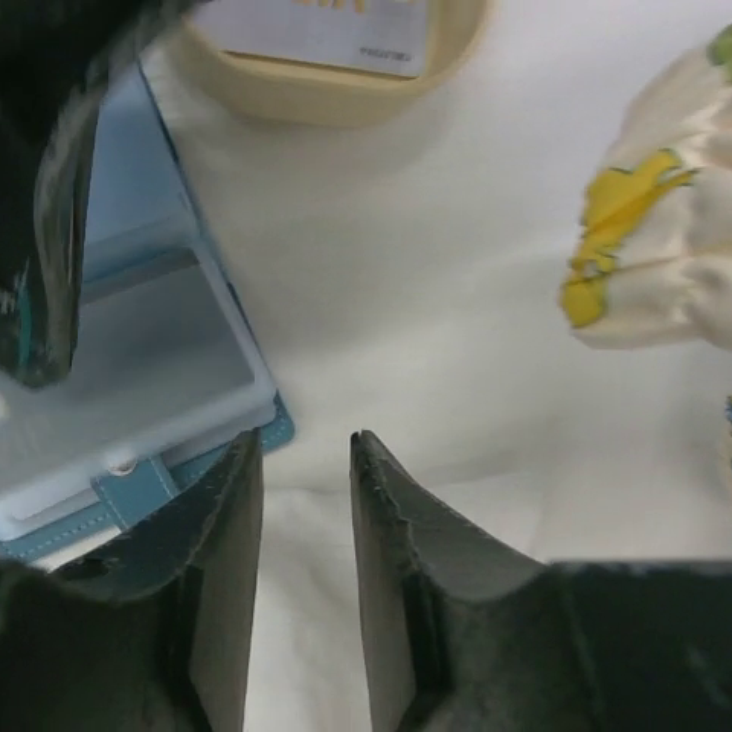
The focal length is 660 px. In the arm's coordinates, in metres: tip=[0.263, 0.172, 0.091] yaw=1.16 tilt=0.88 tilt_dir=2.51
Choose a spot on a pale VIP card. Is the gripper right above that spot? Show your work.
Pale VIP card: at (354, 34)
Going straight down, the gripper lands at: (251, 411)
Gap right in the picture ≈ 0.035 m
Gap up in the picture ≈ 0.129 m
Picture right, in the arm's axes = (cos(yaw), sin(yaw)) = (cos(1.16), sin(1.16)) = (0.399, 0.917)
Picture up, in the arm's axes = (-sin(yaw), cos(yaw)) = (-0.917, 0.399)
Move = gap right × picture right + gap up × picture up = 0.035 × (0.399, 0.917) + 0.129 × (-0.917, 0.399) = (-0.104, 0.084) m
Target = tip + move = (0.263, 0.172) + (-0.104, 0.084) = (0.159, 0.256) m
Distance to move = √((-0.104)² + 0.084²) = 0.134 m
Lined up (within 0.02 m)? 0.134 ≥ 0.02, so no
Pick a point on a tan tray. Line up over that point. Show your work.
Tan tray: at (276, 90)
Going straight down, the gripper lands at: (251, 411)
Gap right in the picture ≈ 0.004 m
Gap up in the picture ≈ 0.097 m
Picture right, in the arm's axes = (cos(yaw), sin(yaw)) = (cos(1.16), sin(1.16)) = (0.399, 0.917)
Picture up, in the arm's axes = (-sin(yaw), cos(yaw)) = (-0.917, 0.399)
Move = gap right × picture right + gap up × picture up = 0.004 × (0.399, 0.917) + 0.097 × (-0.917, 0.399) = (-0.087, 0.042) m
Target = tip + move = (0.263, 0.172) + (-0.087, 0.042) = (0.176, 0.214) m
Distance to move = √((-0.087)² + 0.042²) = 0.097 m
Lined up before moving (within 0.02 m)? 0.097 ≥ 0.02, so no
